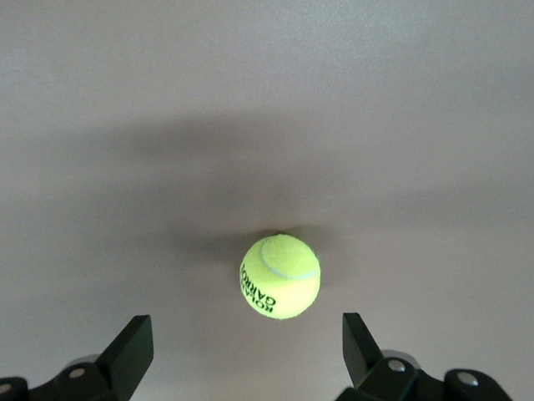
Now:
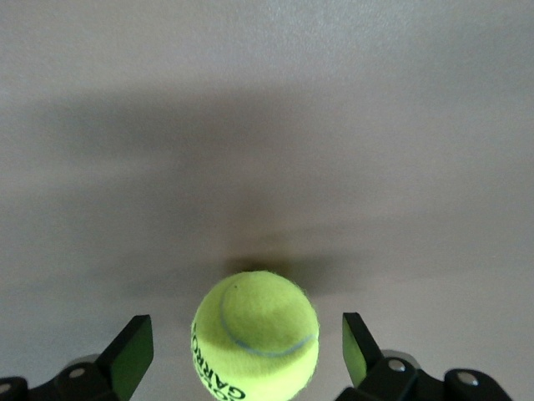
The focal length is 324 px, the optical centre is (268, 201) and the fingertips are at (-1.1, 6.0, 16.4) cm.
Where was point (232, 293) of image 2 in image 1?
[267, 244]
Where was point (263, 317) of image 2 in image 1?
[287, 258]
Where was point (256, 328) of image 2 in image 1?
[283, 263]
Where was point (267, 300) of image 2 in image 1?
[289, 249]
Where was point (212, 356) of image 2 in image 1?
[256, 279]
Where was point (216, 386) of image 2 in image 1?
[258, 298]
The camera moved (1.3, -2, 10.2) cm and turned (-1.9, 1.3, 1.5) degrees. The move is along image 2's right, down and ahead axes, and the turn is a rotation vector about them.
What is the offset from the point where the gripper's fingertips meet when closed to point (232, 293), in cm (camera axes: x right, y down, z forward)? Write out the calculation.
In image 1: (267, 244)
Lens distortion: small
Corrected for the turn = (267, 244) rotated by (1.9, -1.3, -1.5) degrees = (261, 233)
Shift in y = 233 - 293 = -60 px
Pixels from centre = 233 - 201 = 32 px
Depth = (focal length * move down - pixels from centre * move ahead) / shift = (324 * (-2) - 32 * 10.2) / (-60) = (-648 - 326.4) / (-60) = -974.4 / (-60) = 16.2 cm
Right of the camera = (x - centre x) * depth / focal length = (232 - 268) * 16.2 / 324 = -1.8 cm
Down from the camera = (y - centre y) * depth / focal length = (293 - 201) * 16.2 / 324 = 4.6 cm
From the fingertips = (right, down, depth) - fingertips = (-1.8, 4.6, 16.2) - (-1.1, 6.0, 16.4) = (-0.7, -1.4, -0.2) cm
If I closed now, would that point be between the fingertips? maybe
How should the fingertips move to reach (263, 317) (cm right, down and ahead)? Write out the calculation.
In image 1: (287, 258)
Lens distortion: small
Corrected for the turn = (287, 258) rotated by (1.9, -1.3, -1.5) degrees = (281, 247)
Shift in y = 247 - 317 = -70 px
Pixels from centre = 247 - 201 = 46 px
Depth = (focal length * move down - pixels from centre * move ahead) / shift = (324 * (-2) - 46 * 10.2) / (-70) = (-648 - 469.2) / (-70) = -1117.2 / (-70) = 16.0 cm
Right of the camera = (x - centre x) * depth / focal length = (263 - 268) * 16.0 / 324 = -0.2 cm
Down from the camera = (y - centre y) * depth / focal length = (317 - 201) * 16.0 / 324 = 5.7 cm
From the fingertips = (right, down, depth) - fingertips = (-0.2, 5.7, 16.0) - (-1.1, 6.0, 16.4) = (0.9, -0.3, -0.4) cm
If I closed now, would that point be between the fingertips? yes
